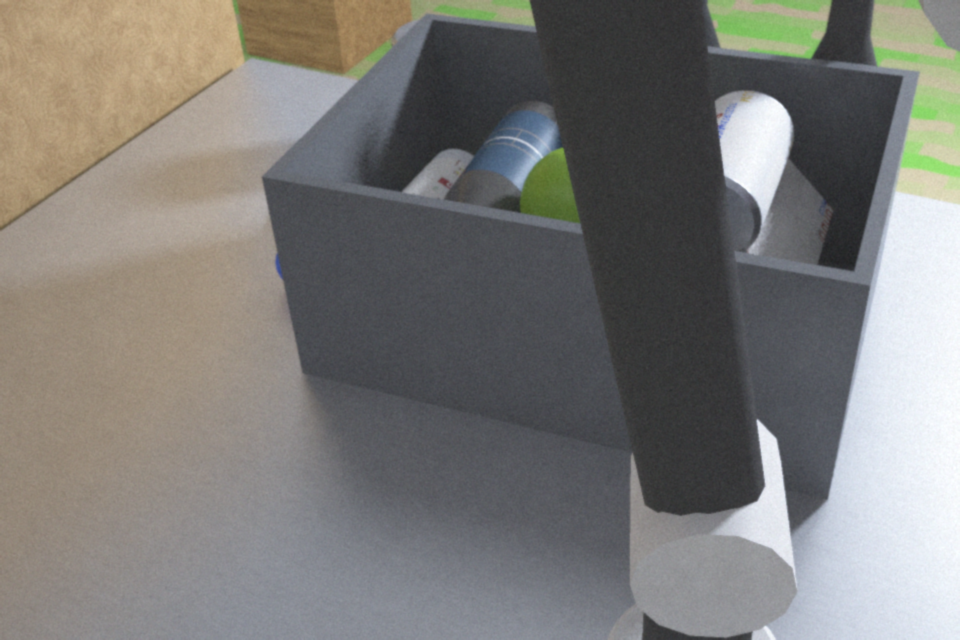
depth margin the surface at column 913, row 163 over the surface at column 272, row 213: 1.427m
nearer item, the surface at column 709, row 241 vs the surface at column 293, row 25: the surface at column 709, row 241
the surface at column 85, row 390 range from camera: 0.839m
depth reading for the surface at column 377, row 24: 2.674m
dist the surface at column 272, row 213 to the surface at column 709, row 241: 0.411m
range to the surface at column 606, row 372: 0.722m
